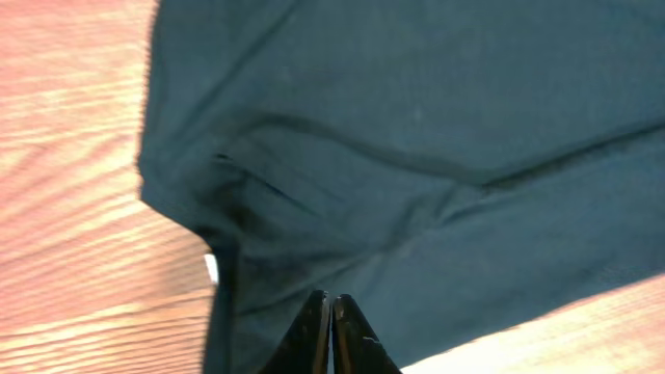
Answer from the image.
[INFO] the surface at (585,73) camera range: 0.27m
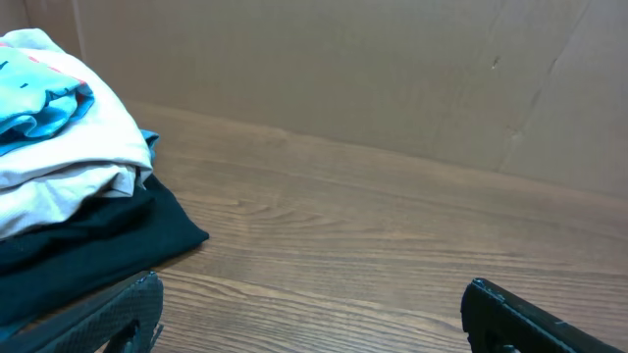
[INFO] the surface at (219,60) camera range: 0.56m
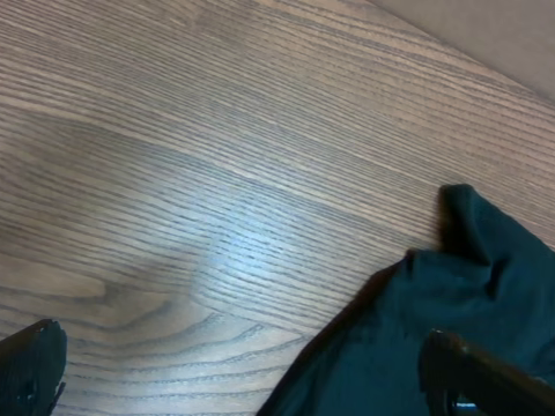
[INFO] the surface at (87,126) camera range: 0.22m
